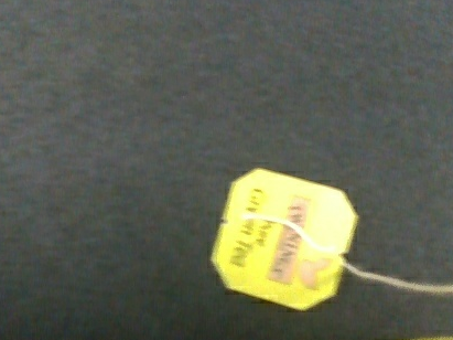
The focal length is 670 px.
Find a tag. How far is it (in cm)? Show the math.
Position in the image: (262, 259)
Edges: (267, 300), (300, 179)
Span in the image = √((300 − 267)² + (300 − 179)²) = 125 px
Physical span ≈ 2.9 cm
Depth = focal length × physical span / span in the image = 670 × 2.9 / 125 = 15.5 cm
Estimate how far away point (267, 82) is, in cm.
15.5
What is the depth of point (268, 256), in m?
0.155
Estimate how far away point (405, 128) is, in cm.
15.5
